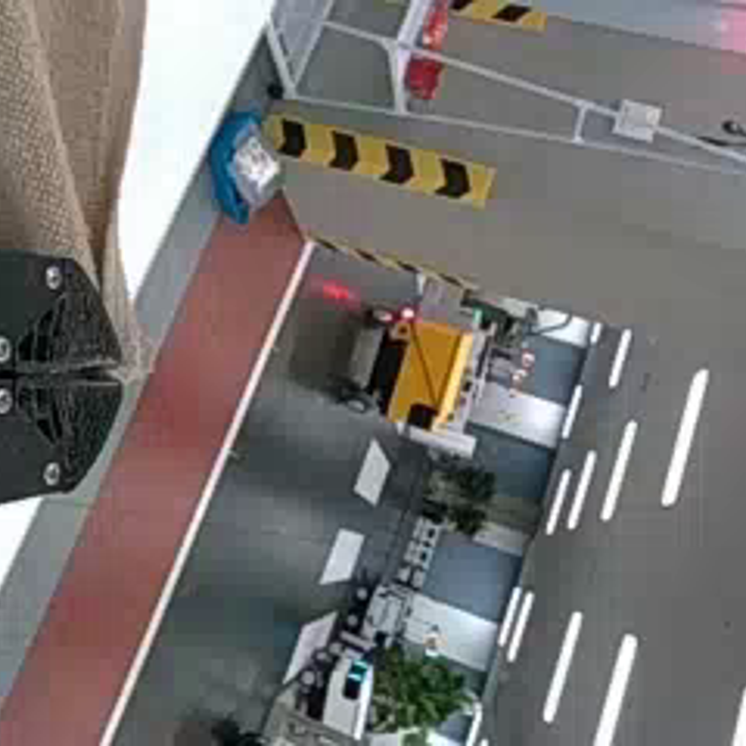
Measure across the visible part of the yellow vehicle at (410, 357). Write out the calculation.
Actual size ~ 70.7 cm
Edge pixels: (391, 420), (421, 322)
Apparent size = sqrt((421 - 391)**2 + (420 - 322)**2) = 102 px
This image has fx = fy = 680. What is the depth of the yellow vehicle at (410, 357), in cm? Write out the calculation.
Depth = focal length * actual size / apparent size = 680 * 70.7 / 102 = 471.3 cm
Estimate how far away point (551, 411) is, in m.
14.443
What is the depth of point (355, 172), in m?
2.224
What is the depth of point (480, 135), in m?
2.103
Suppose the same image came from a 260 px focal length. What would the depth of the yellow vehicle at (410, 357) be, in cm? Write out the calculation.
Depth = focal length * actual size / apparent size = 260 * 70.7 / 102 = 180.2 cm
